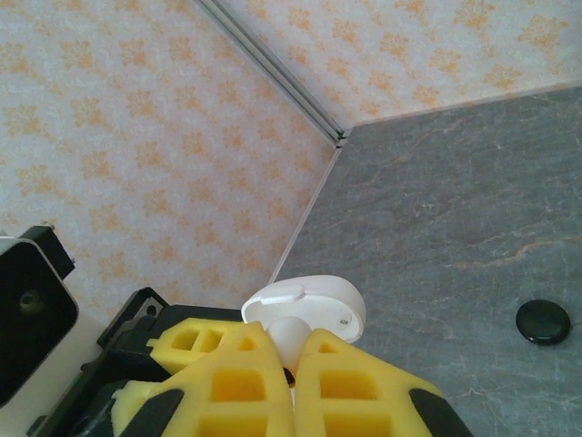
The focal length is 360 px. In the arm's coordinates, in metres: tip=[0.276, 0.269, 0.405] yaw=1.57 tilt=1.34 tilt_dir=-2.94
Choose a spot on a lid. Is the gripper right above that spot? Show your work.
Lid: at (326, 300)
Where the gripper would land: (296, 349)
Offset right in the picture ~ 0.005 m
Offset up in the picture ~ 0.017 m
Picture right, in the arm's axes = (cos(yaw), sin(yaw)) = (cos(1.57), sin(1.57)) = (0.001, 1.000)
Picture up, in the arm's axes = (-sin(yaw), cos(yaw)) = (-1.000, 0.001)
Move = offset right * picture right + offset up * picture up = 0.005 * (0.001, 1.000) + 0.017 * (-1.000, 0.001) = (-0.017, 0.005) m
New position = tip + move = (0.276, 0.269) + (-0.017, 0.005) = (0.259, 0.274) m
Length of the move = sqrt((-0.017)**2 + 0.005**2) = 0.018 m
Lined up (within 0.02 m)? 0.018 < 0.02, so yes
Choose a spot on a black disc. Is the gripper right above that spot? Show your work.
Black disc: at (542, 320)
Where the gripper would land: (296, 349)
Offset right in the picture ~ 0.030 m
Offset up in the picture ~ 0.153 m
Picture right, in the arm's axes = (cos(yaw), sin(yaw)) = (cos(1.57), sin(1.57)) = (0.001, 1.000)
Picture up, in the arm's axes = (-sin(yaw), cos(yaw)) = (-1.000, 0.001)
Move = offset right * picture right + offset up * picture up = 0.030 * (0.001, 1.000) + 0.153 * (-1.000, 0.001) = (-0.153, 0.030) m
New position = tip + move = (0.276, 0.269) + (-0.153, 0.030) = (0.123, 0.299) m
Length of the move = sqrt((-0.153)**2 + 0.030**2) = 0.156 m
Lined up (within 0.02 m)? 0.156 >= 0.02, so no
